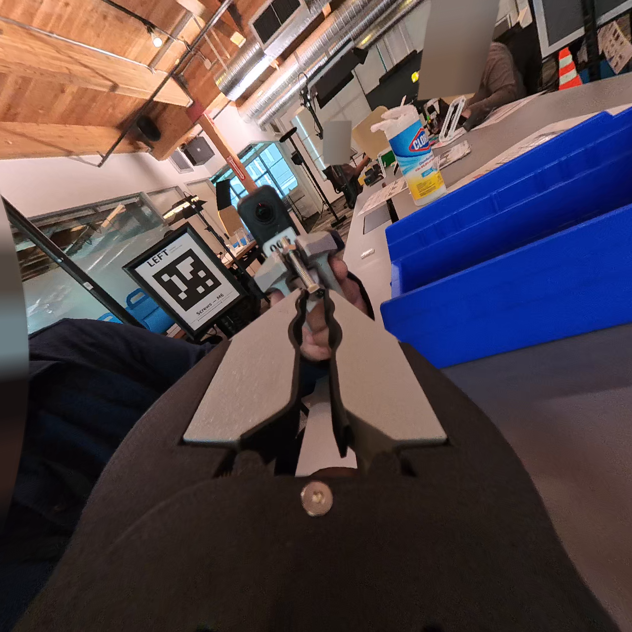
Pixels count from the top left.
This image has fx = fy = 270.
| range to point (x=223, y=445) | 6.3 centimetres. |
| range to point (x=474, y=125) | 117.5 centimetres. |
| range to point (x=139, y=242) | 427.2 centimetres. |
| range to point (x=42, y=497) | 24.8 centimetres. |
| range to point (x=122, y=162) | 425.7 centimetres. |
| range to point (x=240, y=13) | 377.6 centimetres. |
